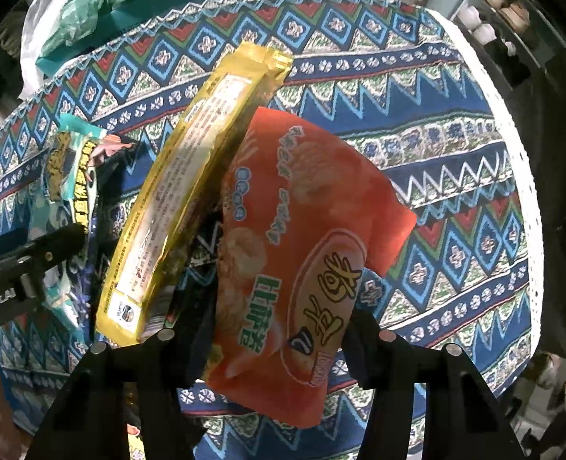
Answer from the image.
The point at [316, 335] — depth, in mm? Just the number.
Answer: 74
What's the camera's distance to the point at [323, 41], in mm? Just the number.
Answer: 114
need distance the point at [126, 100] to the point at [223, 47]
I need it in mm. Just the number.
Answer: 69
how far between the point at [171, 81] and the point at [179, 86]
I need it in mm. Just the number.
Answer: 8
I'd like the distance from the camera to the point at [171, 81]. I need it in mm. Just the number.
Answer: 110
